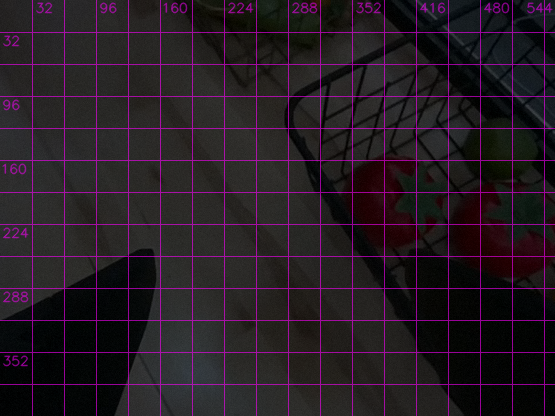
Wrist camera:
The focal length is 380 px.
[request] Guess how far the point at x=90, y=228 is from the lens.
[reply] approximately 309 mm
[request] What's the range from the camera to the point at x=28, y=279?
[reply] approximately 295 mm
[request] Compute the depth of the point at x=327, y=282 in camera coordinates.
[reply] approximately 301 mm
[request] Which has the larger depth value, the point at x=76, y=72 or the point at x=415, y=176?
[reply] the point at x=76, y=72
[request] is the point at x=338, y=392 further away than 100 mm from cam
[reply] yes
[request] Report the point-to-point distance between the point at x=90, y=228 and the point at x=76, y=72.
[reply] approximately 162 mm
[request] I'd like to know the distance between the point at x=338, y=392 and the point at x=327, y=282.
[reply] approximately 79 mm
